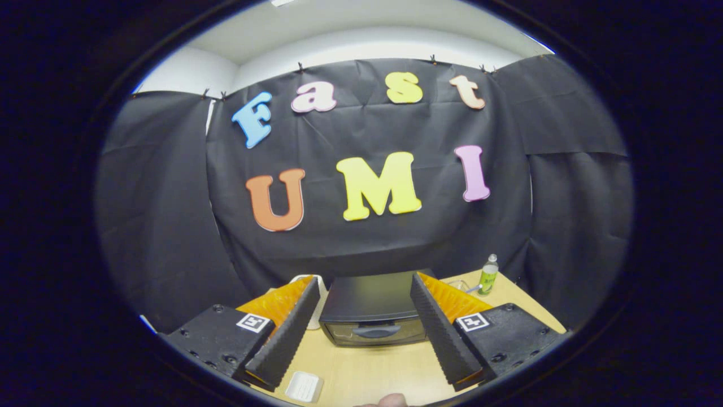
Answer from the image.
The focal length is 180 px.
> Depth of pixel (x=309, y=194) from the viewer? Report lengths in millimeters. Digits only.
812
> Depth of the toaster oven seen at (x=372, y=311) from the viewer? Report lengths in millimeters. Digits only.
372
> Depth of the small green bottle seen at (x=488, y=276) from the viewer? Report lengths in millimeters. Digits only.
494
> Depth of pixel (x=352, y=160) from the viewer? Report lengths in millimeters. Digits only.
825
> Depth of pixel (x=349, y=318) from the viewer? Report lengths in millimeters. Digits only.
349
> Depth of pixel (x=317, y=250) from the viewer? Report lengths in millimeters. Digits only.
800
